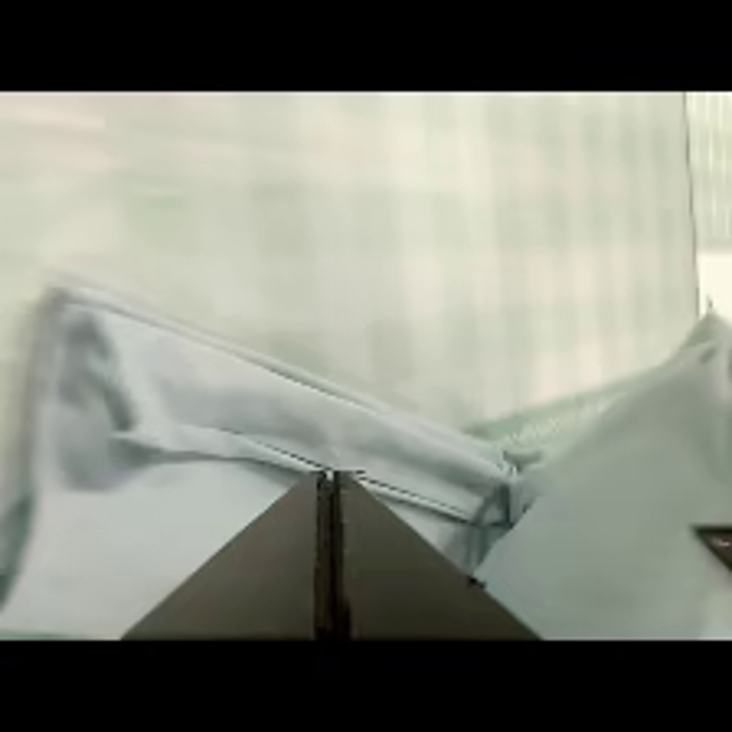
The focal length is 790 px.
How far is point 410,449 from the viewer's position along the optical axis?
491 mm

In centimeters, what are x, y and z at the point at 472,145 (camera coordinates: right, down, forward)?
(9.1, -16.2, 54.5)

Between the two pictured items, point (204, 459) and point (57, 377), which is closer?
point (57, 377)

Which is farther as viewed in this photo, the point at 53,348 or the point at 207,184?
the point at 207,184

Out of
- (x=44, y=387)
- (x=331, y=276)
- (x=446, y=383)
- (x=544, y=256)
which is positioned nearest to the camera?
(x=44, y=387)

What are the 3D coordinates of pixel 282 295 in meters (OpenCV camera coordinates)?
(-0.031, -0.044, 0.418)

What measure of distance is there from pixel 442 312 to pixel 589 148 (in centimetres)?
26.2

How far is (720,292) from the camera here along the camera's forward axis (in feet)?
3.02

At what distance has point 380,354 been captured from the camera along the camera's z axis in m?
0.48

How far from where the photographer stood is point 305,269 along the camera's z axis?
429 millimetres

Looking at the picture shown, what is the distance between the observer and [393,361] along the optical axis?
48.7 centimetres

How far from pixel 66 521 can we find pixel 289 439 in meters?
0.13

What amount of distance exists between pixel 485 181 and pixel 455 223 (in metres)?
0.05

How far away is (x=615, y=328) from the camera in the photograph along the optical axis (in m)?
0.72

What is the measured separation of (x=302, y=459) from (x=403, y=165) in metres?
0.20

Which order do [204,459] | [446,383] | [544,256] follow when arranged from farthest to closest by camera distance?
[544,256] > [446,383] > [204,459]

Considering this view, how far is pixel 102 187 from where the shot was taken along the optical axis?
13.34 inches

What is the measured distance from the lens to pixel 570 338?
654 millimetres

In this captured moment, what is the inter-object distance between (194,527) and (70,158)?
6.91 inches

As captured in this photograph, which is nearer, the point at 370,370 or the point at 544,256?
the point at 370,370

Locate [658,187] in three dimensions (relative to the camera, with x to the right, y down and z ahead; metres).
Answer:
(0.319, -0.192, 0.788)

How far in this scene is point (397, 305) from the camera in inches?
19.20

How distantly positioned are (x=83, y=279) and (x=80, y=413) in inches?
2.25
